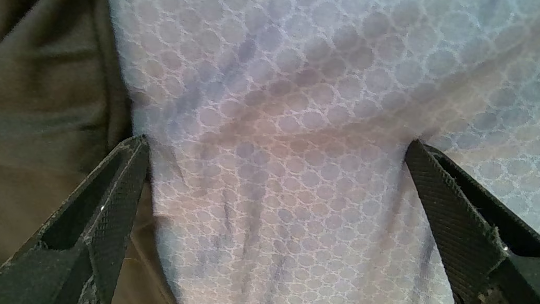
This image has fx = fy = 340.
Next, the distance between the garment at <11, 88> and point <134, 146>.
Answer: 4.1 centimeters.
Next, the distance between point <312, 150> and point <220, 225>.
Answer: 5.9 centimeters.
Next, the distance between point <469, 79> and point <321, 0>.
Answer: 5.1 centimeters.
